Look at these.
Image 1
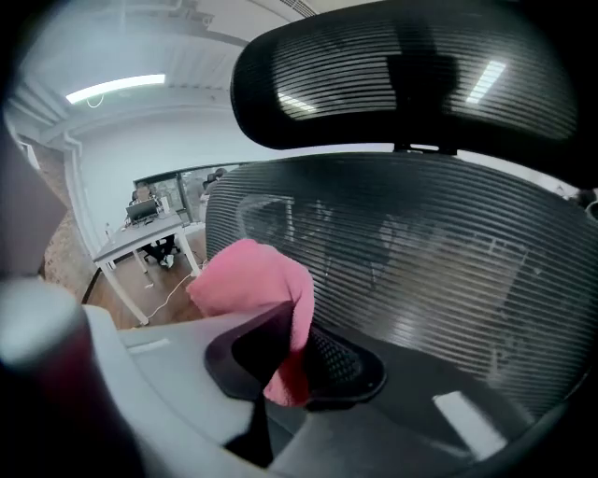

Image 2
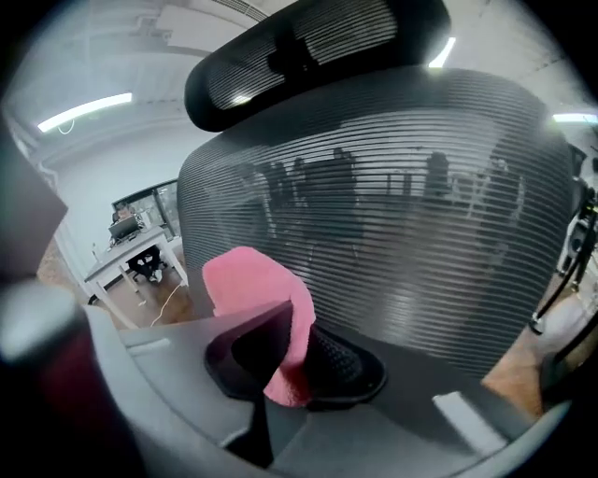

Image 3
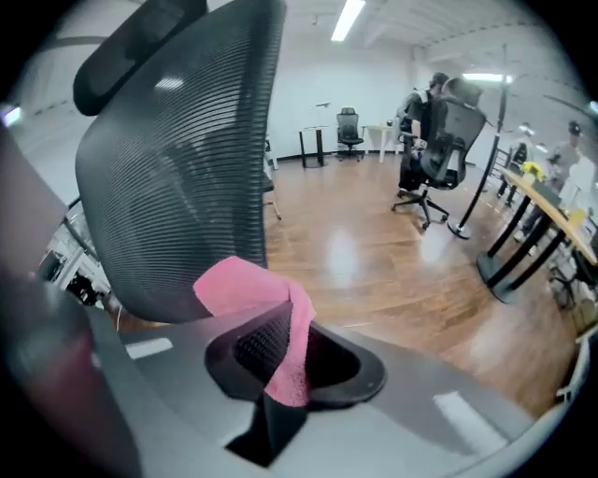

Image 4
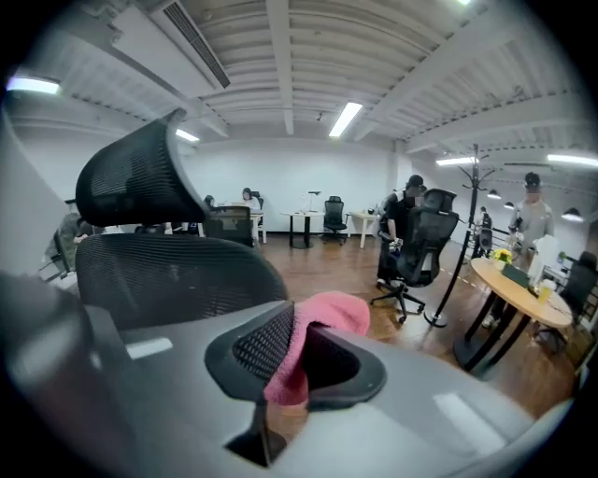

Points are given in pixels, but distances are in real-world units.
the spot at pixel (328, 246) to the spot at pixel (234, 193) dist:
2.740 m
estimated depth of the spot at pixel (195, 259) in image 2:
0.208 m
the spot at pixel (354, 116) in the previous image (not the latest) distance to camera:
2.404 m
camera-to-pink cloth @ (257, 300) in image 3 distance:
0.108 m
